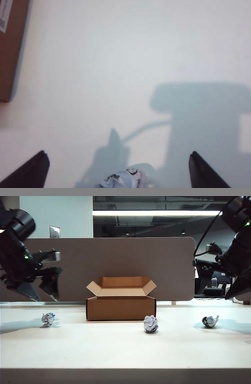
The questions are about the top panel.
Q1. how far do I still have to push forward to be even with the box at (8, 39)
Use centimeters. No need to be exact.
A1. 14 cm

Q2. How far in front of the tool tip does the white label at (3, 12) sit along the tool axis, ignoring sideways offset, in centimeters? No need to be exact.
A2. 15 cm

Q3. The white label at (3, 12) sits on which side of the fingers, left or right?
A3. left

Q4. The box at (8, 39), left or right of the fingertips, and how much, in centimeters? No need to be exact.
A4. 13 cm left

